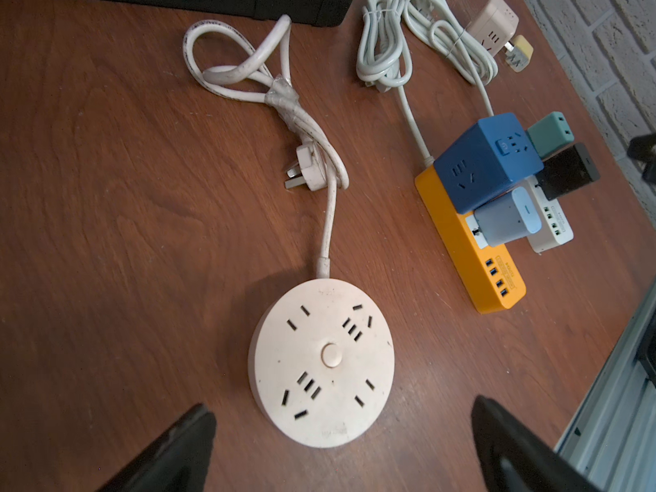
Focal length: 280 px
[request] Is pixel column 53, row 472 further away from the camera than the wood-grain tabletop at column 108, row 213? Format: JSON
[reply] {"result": false}
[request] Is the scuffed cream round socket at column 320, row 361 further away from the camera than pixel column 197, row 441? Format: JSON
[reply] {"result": true}
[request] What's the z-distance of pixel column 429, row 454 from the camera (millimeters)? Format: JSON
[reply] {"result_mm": 216}
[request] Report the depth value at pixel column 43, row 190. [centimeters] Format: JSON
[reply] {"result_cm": 18.1}
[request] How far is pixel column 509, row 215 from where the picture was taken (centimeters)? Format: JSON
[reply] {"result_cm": 24.3}
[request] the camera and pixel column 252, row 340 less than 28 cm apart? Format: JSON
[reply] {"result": true}
